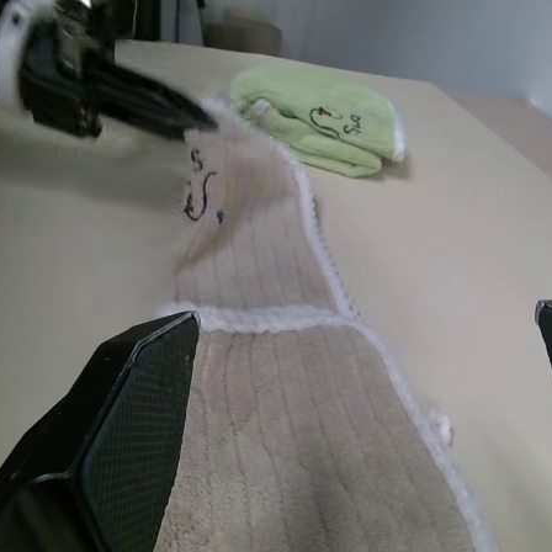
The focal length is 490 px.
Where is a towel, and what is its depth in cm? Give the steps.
Position in the image: (338, 126)
Edges: (231, 90), (404, 147)
Size in pixels = sqrt((404 - 231)^2 + (147 - 90)^2) = 182 px
Actual size ≈ 16.8 cm
Distance from the camera = focal length * actual size / size in pixels = 490 * 16.8 / 182 = 45.2 cm
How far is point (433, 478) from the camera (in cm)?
21.3
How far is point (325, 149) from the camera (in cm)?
43.8
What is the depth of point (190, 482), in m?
0.194
